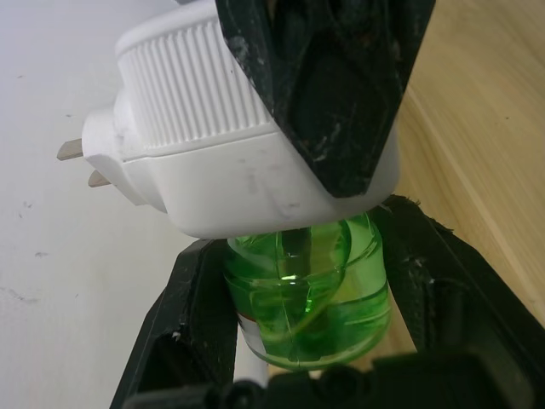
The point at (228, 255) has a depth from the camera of 3.2 in.
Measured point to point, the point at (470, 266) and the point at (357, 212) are 1.0 in apart.
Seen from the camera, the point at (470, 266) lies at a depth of 2.6 in.
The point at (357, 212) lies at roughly 2.5 in from the camera.
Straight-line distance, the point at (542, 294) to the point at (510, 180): 2.8 in.
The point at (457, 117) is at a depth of 9.8 in.
